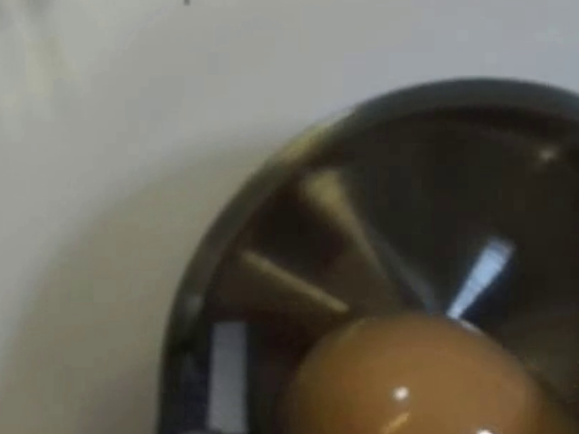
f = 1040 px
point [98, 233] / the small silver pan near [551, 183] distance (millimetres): 82
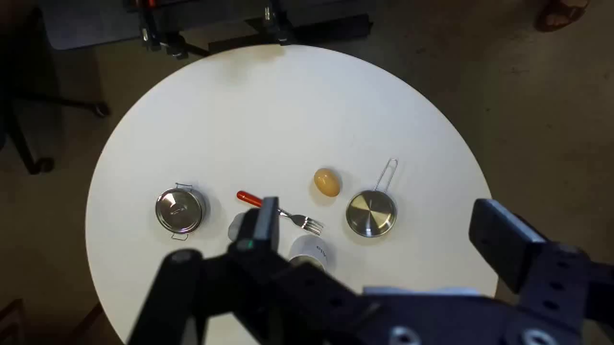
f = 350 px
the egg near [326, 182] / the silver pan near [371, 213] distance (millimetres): 111
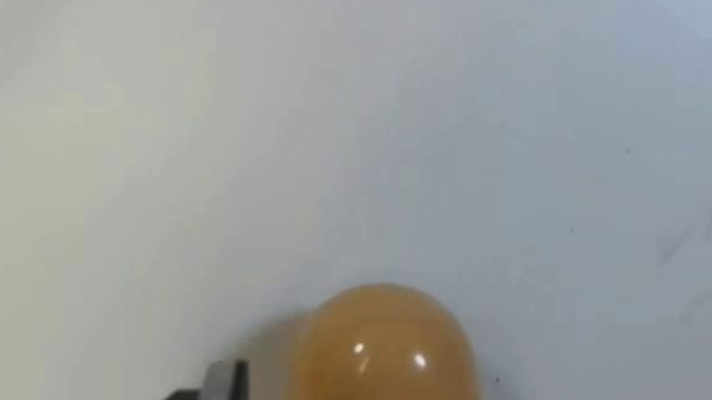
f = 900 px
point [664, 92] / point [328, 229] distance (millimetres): 91
